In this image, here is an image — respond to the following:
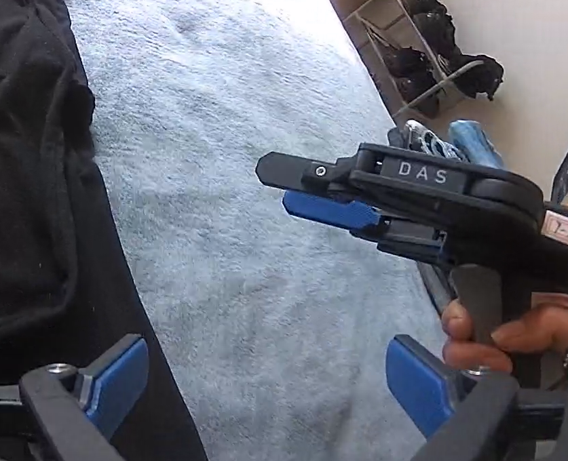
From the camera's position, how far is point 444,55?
4.844 feet

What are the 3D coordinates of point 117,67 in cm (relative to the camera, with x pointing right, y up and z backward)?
(-11.9, 11.8, -34.1)

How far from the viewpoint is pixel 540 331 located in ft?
0.689

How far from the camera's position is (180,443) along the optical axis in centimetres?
23.5

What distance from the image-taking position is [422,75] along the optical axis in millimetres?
1498

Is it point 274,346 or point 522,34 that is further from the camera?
point 522,34

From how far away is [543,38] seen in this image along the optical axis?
54.49 inches

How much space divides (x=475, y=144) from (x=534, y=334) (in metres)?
0.386

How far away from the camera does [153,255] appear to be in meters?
0.289

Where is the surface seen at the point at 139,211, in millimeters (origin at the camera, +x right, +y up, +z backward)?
(-86, 11, -295)

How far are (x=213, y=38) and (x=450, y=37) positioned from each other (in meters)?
1.271

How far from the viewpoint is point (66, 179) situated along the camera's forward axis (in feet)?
0.812

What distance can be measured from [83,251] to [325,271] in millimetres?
223

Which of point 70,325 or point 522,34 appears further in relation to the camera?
point 522,34

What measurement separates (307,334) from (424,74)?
1.339m

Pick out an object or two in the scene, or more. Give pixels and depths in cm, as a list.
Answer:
- shoe rack (426,61): 150.1 cm
- grey-blue blanket (236,183): 38.1 cm

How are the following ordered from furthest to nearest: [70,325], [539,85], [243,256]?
[539,85], [243,256], [70,325]

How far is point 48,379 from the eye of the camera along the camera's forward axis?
0.089 m
